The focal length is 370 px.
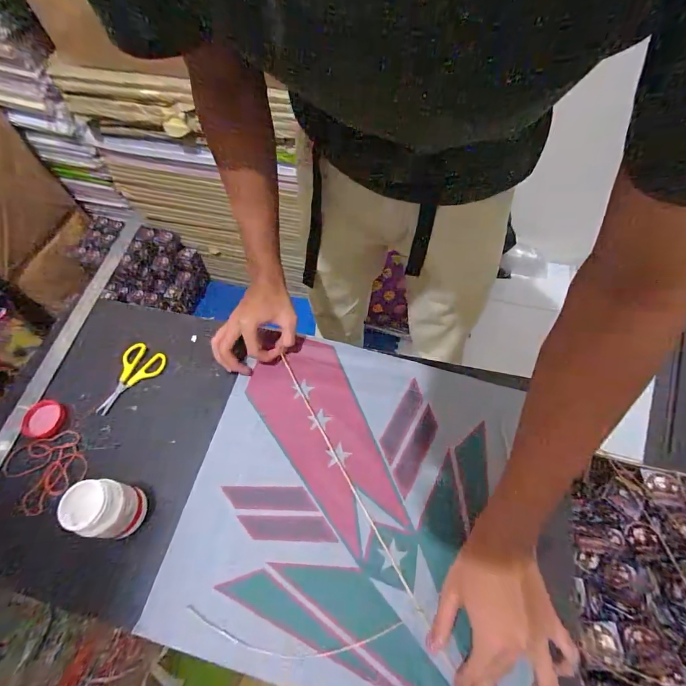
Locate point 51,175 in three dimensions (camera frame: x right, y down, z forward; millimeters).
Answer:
(-961, -554, 1228)

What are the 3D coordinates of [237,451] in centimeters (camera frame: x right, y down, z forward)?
(-13.9, 14.3, 49.0)

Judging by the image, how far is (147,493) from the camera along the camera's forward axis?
0.469m

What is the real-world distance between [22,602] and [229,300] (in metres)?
1.065

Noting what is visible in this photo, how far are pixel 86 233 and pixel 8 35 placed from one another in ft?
1.904

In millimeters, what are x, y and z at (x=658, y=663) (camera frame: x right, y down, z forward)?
(476, 484, 562)

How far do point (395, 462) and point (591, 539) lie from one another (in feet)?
1.541

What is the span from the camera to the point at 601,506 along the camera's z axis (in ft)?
2.287

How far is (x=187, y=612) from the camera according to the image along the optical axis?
1.324ft

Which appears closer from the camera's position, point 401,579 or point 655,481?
point 401,579

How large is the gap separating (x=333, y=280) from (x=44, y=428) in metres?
0.493

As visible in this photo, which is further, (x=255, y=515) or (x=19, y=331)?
(x=19, y=331)

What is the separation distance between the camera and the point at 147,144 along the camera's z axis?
3.499ft

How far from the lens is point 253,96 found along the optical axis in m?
0.433

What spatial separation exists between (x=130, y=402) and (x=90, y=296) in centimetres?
21.8

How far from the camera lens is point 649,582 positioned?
62.9 cm

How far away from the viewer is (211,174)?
119.5cm

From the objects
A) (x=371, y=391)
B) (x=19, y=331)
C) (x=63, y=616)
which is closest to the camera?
(x=371, y=391)

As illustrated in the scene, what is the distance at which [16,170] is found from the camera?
1121 mm

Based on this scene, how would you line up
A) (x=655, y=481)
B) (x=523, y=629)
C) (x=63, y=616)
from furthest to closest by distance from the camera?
(x=655, y=481) → (x=63, y=616) → (x=523, y=629)

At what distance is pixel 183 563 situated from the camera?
0.423 m

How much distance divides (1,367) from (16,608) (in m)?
0.800

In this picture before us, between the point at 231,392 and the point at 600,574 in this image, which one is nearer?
the point at 231,392
